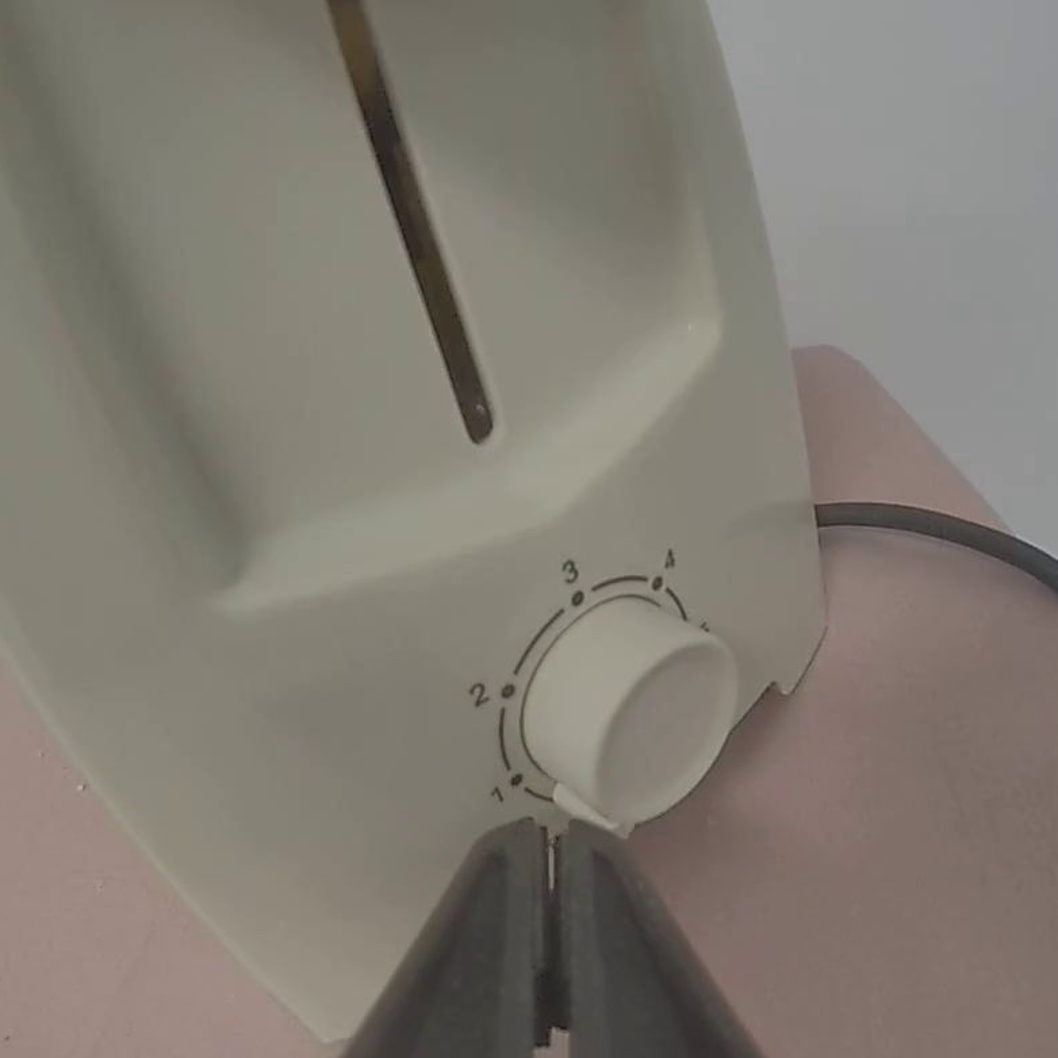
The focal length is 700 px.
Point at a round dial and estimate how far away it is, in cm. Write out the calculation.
Position in the image: (635, 694)
Endpoints: (573, 808), (678, 616)
Span in the image = sqrt((678 - 573)**2 + (808 - 616)**2) = 219 px
True span ~ 2.7 cm
Distance from the camera = focal length * true span / span in the image = 700 * 2.7 / 219 = 8.6 cm
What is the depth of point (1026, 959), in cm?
7.6
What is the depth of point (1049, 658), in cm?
12.2
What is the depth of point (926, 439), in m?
0.216
